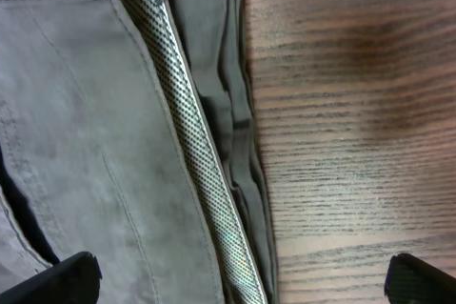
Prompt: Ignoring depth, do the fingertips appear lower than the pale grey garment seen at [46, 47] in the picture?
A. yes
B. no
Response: A

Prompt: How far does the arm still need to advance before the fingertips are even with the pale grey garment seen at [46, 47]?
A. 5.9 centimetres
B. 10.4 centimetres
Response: A

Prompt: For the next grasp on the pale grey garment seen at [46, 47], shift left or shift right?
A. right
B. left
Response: B

